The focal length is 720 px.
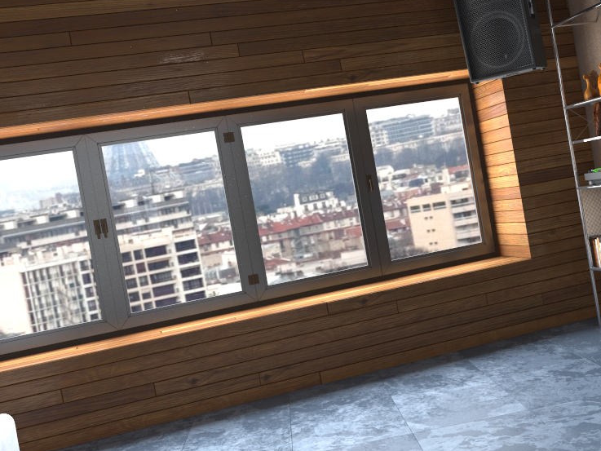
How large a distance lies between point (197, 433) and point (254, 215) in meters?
1.61

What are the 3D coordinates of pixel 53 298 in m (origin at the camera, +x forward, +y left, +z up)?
(4.91, 1.64, -0.49)

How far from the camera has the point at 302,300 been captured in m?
5.12

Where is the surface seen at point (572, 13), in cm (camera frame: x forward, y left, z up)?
(525, -203, 158)

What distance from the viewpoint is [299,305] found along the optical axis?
16.1 feet

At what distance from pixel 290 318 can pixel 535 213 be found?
1959mm

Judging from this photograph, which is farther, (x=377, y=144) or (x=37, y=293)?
(x=377, y=144)

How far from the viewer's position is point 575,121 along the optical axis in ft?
17.4

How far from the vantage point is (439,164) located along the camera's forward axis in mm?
5545

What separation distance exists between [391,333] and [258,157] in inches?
61.8

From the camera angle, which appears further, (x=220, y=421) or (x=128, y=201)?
(x=128, y=201)

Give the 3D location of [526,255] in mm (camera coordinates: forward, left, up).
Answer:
(5258, -1665, -223)

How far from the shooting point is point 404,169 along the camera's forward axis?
5482 mm

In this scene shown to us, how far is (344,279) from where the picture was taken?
17.5 feet

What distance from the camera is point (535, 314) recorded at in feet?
17.1

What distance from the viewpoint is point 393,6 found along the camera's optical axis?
497cm

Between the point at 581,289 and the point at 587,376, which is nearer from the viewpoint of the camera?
the point at 587,376

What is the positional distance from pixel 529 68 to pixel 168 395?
308 cm

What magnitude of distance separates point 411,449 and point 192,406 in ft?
5.75

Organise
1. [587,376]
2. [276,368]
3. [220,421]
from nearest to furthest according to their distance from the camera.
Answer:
[587,376], [220,421], [276,368]

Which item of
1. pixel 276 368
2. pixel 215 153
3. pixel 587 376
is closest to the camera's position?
pixel 587 376

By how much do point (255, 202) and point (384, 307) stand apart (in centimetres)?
119

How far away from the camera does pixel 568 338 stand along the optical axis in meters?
4.83
